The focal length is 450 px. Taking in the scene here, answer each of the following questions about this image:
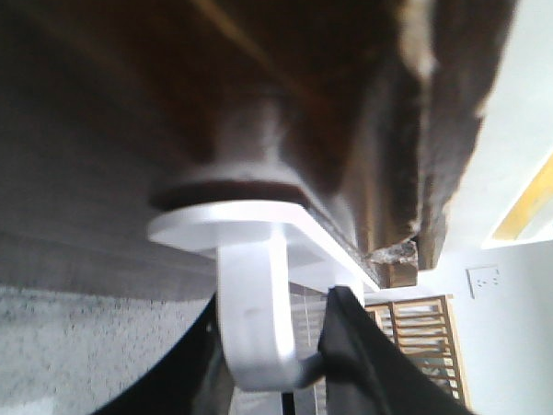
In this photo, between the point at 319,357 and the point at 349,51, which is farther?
the point at 319,357

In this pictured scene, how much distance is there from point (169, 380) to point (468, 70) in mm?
67

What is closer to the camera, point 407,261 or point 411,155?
point 411,155

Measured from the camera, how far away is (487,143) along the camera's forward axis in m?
0.104

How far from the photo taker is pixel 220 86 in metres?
0.055

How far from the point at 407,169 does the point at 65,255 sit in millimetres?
79

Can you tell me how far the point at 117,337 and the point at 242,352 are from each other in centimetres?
22.4

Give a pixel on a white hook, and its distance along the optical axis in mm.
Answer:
(255, 320), 83 mm

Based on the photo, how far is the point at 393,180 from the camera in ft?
0.313

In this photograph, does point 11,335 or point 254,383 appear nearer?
point 254,383

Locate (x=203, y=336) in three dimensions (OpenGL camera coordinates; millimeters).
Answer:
(-14, -25, -89)

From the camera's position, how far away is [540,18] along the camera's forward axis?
6.3cm

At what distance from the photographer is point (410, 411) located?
6.7 cm

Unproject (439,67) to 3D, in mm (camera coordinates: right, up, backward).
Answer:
(23, 20, -64)

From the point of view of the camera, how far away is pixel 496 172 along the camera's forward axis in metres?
0.129

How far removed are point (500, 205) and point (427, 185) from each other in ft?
0.256

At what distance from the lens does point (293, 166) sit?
0.253 ft

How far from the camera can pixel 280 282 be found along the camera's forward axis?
0.085 meters
